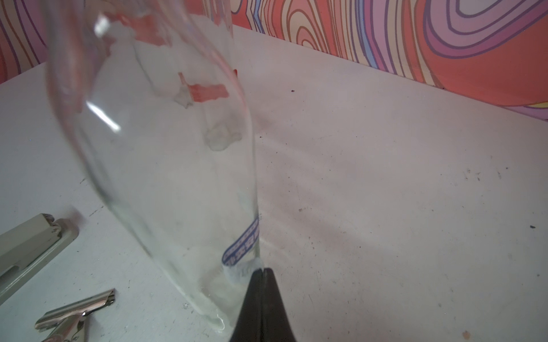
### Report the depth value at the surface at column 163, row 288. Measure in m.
0.204 m.

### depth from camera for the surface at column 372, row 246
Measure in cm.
22.7 cm.

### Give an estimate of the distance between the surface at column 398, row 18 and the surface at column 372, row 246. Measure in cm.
41.2 cm.

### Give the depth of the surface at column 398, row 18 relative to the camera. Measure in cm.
37.3 cm.

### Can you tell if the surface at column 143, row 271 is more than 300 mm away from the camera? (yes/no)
No.

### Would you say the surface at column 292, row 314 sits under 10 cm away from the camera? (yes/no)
No.

